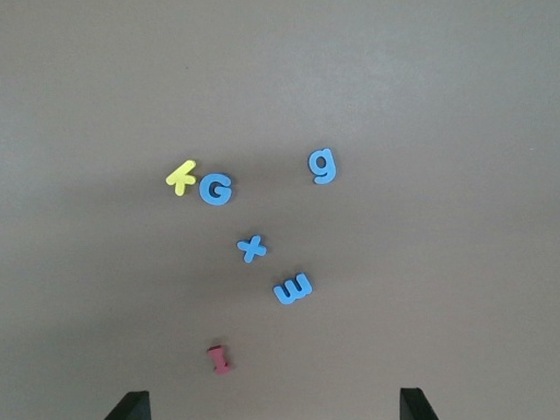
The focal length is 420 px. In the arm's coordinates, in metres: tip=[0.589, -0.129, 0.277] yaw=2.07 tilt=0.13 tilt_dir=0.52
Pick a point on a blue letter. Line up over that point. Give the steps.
Blue letter: pixel (214, 187)
Spot straight below the gripper: (288, 234)
Gap right in the picture ~ -0.073 m
Gap up in the picture ~ 0.049 m
Picture right, in the arm's axes = (cos(yaw), sin(yaw)) = (cos(2.07), sin(2.07)) = (-0.479, 0.878)
Picture up, in the arm's axes = (-sin(yaw), cos(yaw)) = (-0.878, -0.479)
Move = gap right * picture right + gap up * picture up = -0.073 * (-0.479, 0.878) + 0.049 * (-0.878, -0.479) = (-0.008, -0.088) m
Target = tip + move = (0.589, -0.129) + (-0.008, -0.088) = (0.581, -0.217) m
Length of the move = sqrt((-0.008)**2 + (-0.088)**2) = 0.088 m
Lined up already (within 0.02 m)? 0.088 >= 0.02, so no
